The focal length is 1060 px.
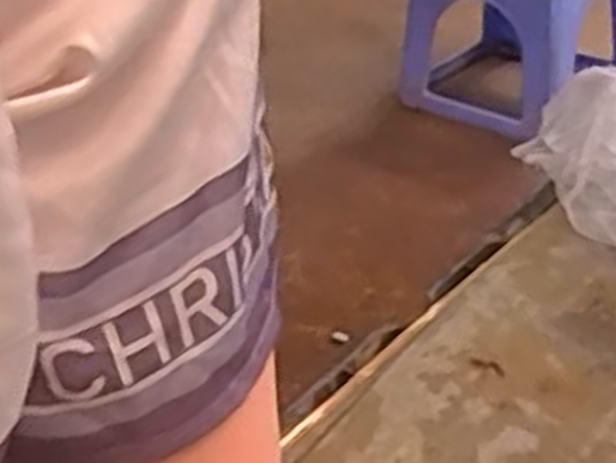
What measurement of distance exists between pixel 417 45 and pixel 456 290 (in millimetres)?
637

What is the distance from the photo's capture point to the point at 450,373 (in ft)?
2.372

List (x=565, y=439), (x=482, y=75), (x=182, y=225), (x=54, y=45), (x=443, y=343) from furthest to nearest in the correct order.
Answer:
(x=482, y=75) > (x=443, y=343) > (x=565, y=439) > (x=182, y=225) > (x=54, y=45)

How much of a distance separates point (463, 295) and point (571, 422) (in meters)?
0.159

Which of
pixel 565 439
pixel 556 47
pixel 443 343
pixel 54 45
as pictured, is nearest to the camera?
pixel 54 45

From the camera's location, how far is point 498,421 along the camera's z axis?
68.0 centimetres

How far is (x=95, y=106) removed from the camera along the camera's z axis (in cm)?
23.3

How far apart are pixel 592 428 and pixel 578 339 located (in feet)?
0.305

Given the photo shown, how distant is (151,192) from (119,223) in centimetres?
1.1

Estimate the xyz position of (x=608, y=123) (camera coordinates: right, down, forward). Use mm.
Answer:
(264, -96, 909)

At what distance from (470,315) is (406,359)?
0.220ft

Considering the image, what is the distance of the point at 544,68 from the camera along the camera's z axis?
4.140 feet

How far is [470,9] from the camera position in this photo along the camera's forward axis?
1.553 m

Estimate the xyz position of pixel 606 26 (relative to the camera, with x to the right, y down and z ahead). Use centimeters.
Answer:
(41.7, -28.9, 144.8)

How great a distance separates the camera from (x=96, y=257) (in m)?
0.245

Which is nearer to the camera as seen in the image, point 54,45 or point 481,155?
point 54,45

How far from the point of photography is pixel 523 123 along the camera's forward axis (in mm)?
1303

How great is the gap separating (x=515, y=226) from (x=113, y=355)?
2.256 feet

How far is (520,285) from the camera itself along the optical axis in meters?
0.807

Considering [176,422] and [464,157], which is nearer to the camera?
[176,422]

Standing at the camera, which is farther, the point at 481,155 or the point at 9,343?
the point at 481,155

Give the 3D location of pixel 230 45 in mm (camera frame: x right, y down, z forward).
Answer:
(-18, -43, 253)

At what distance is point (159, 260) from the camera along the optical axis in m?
0.257
